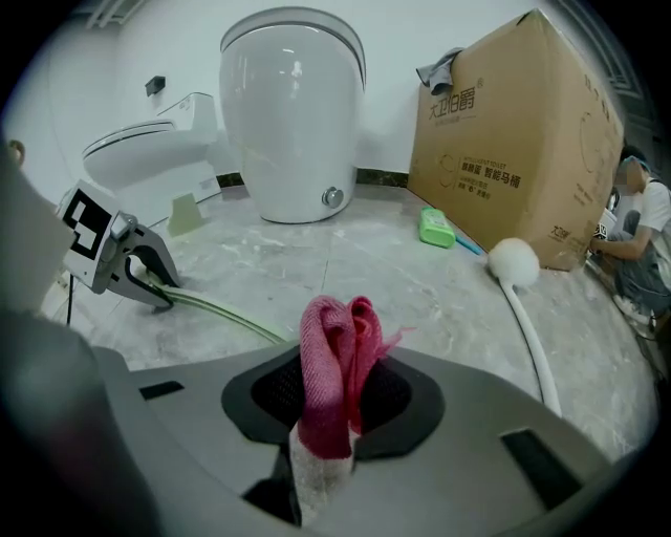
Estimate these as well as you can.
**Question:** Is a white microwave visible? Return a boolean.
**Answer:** false

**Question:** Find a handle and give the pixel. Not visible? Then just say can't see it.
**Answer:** <215, 307>

